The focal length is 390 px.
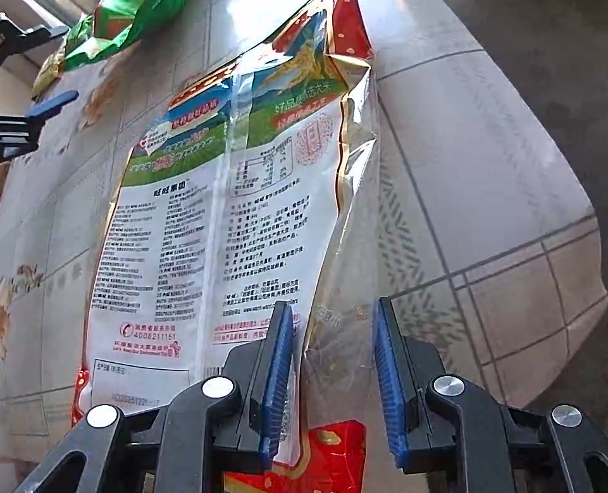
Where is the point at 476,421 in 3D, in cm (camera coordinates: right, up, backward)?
(3.2, -3.4, -6.3)

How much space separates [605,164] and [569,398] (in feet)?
1.301

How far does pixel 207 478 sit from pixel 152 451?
1.7 cm

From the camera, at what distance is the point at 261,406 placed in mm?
76

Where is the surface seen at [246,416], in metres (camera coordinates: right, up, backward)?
(-0.012, -0.035, -0.074)

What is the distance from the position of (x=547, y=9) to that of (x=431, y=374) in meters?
0.915

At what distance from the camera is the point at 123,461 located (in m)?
0.061

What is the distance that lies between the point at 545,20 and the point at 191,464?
931mm

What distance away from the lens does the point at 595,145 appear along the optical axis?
52.4 cm

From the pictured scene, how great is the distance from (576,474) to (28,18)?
1.784 metres

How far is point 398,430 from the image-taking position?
7.0cm

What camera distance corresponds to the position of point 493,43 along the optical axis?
2.178 feet

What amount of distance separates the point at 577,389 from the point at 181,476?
0.615 meters

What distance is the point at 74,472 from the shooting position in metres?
0.055

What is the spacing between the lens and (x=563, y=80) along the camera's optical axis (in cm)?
57.5

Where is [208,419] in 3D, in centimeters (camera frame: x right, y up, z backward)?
(-1.9, -3.5, -7.1)

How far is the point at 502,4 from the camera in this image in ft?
2.204

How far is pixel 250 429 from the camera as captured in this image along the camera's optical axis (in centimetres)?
7.1
